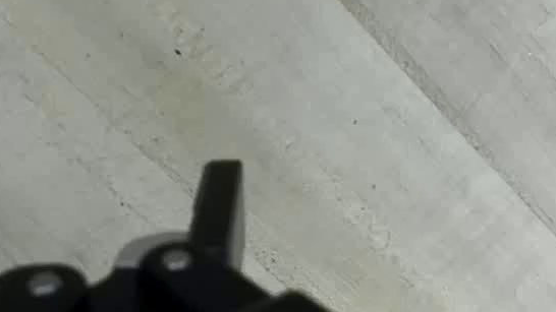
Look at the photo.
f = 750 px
Report the depth value at pixel (x=356, y=260).
Options: 966 mm | 654 mm | 443 mm | 300 mm
300 mm
Let me check the distance from pixel (x=81, y=151) to pixel (x=508, y=68).
Options: 247 mm | 167 mm
167 mm
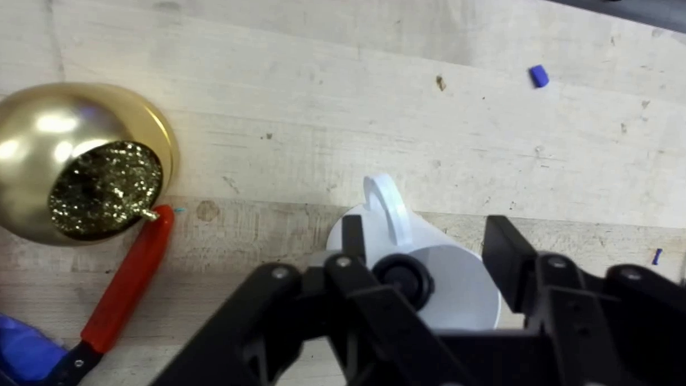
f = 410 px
Report the depth value at the gold tip-cleaner ball at pixel (x=79, y=163).
Options: 386 mm | 246 mm | 157 mm
157 mm
Let me check the distance from pixel (x=434, y=345) to the marker at pixel (x=401, y=277).
Options: 76 mm | 163 mm | 754 mm | 350 mm
76 mm
